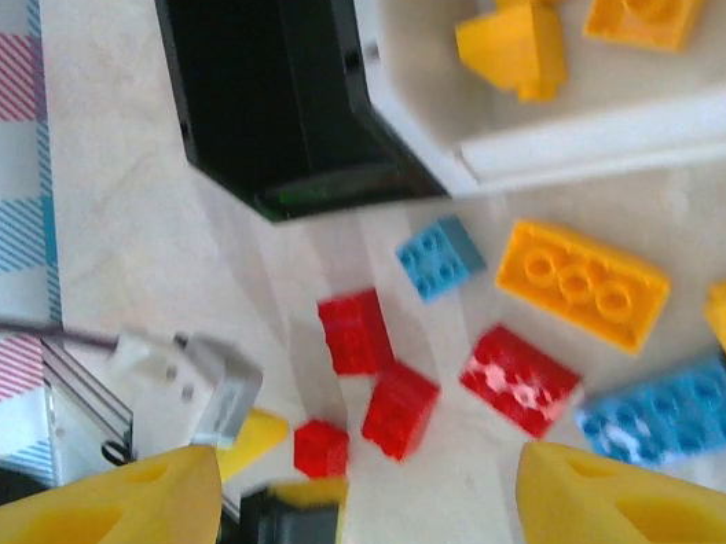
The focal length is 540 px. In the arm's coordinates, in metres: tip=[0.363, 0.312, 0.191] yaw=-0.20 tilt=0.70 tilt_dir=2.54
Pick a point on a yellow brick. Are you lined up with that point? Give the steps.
Yellow brick: pixel (594, 286)
Spot straight below the gripper: (606, 289)
Gap right in the image ≈ -0.004 m
Gap up in the image ≈ 0.001 m
Image right, in the arm's axes = (cos(yaw), sin(yaw)) = (cos(-0.20), sin(-0.20)) = (0.980, -0.199)
Image up, in the arm's axes = (-sin(yaw), cos(yaw)) = (0.199, 0.980)
Move = gap right × image right + gap up × image up = -0.004 × (0.980, -0.199) + 0.001 × (0.199, 0.980) = (-0.004, 0.002) m
Target = tip + move = (0.363, 0.312) + (-0.004, 0.002) = (0.359, 0.314) m
Length of the move = √((-0.004)² + 0.002²) = 0.004 m
Lined up (within 0.02 m)? 0.004 < 0.02, so yes
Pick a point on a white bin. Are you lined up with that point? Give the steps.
White bin: pixel (634, 109)
Spot straight below the gripper: (606, 289)
Gap right in the image ≈ 0.010 m
Gap up in the image ≈ 0.067 m
Image right, in the arm's axes = (cos(yaw), sin(yaw)) = (cos(-0.20), sin(-0.20)) = (0.980, -0.199)
Image up, in the arm's axes = (-sin(yaw), cos(yaw)) = (0.199, 0.980)
Move = gap right × image right + gap up × image up = 0.010 × (0.980, -0.199) + 0.067 × (0.199, 0.980) = (0.023, 0.064) m
Target = tip + move = (0.363, 0.312) + (0.023, 0.064) = (0.386, 0.376) m
Length of the move = √(0.023² + 0.064²) = 0.068 m
Lined up (within 0.02 m)? 0.068 ≥ 0.02, so no
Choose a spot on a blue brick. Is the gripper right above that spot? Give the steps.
Blue brick: pixel (692, 410)
Spot straight below the gripper: (606, 289)
Gap right in the image ≈ 0.034 m
Gap up in the image ≈ -0.042 m
Image right, in the arm's axes = (cos(yaw), sin(yaw)) = (cos(-0.20), sin(-0.20)) = (0.980, -0.199)
Image up, in the arm's axes = (-sin(yaw), cos(yaw)) = (0.199, 0.980)
Move = gap right × image right + gap up × image up = 0.034 × (0.980, -0.199) + (-0.042) × (0.199, 0.980) = (0.025, -0.048) m
Target = tip + move = (0.363, 0.312) + (0.025, -0.048) = (0.388, 0.264) m
Length of the move = √(0.025² + (-0.048)²) = 0.054 m
Lined up (within 0.02 m)? 0.054 ≥ 0.02, so no
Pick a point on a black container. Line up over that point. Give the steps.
Black container: pixel (279, 121)
Spot straight below the gripper: (606, 289)
Gap right in the image ≈ -0.181 m
Gap up in the image ≈ 0.073 m
Image right, in the arm's axes = (cos(yaw), sin(yaw)) = (cos(-0.20), sin(-0.20)) = (0.980, -0.199)
Image up, in the arm's axes = (-sin(yaw), cos(yaw)) = (0.199, 0.980)
Move = gap right × image right + gap up × image up = -0.181 × (0.980, -0.199) + 0.073 × (0.199, 0.980) = (-0.163, 0.108) m
Target = tip + move = (0.363, 0.312) + (-0.163, 0.108) = (0.200, 0.420) m
Length of the move = √((-0.163)² + 0.108²) = 0.196 m
Already lined up (within 0.02 m)? 0.196 ≥ 0.02, so no
